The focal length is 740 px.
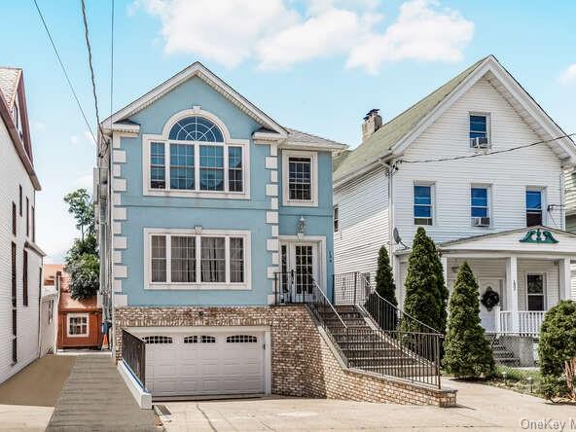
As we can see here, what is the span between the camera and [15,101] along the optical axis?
1010 inches

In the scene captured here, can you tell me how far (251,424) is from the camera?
13093 mm

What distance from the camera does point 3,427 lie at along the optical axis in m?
11.9

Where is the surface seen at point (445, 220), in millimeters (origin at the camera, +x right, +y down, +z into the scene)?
(5370, 150, 25525)

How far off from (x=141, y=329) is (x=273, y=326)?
395 centimetres

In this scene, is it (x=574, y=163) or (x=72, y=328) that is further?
(x=72, y=328)

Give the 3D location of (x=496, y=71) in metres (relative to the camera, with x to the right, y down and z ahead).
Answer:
(7.18, -4.97, 25.71)

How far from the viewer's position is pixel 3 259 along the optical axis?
22057 mm

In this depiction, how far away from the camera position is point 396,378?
16.2 m

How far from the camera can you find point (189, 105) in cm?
2246

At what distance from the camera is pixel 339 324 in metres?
21.9

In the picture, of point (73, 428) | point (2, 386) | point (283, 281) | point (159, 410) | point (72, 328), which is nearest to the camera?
point (73, 428)

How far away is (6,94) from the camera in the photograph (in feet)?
80.6

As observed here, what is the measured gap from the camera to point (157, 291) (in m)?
21.7

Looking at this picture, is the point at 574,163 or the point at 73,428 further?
the point at 574,163

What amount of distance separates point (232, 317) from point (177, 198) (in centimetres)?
393

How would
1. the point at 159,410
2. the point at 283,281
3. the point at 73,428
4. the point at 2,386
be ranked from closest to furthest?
the point at 73,428 < the point at 159,410 < the point at 2,386 < the point at 283,281

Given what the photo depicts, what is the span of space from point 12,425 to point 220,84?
13.0 meters

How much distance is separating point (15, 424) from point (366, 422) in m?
5.98

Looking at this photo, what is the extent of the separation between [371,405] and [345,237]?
13.3 metres

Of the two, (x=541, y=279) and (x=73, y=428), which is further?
(x=541, y=279)

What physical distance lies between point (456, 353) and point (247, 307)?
6.49 m

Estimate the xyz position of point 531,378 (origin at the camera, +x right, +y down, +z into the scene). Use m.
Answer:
(6.06, 4.03, 18.60)
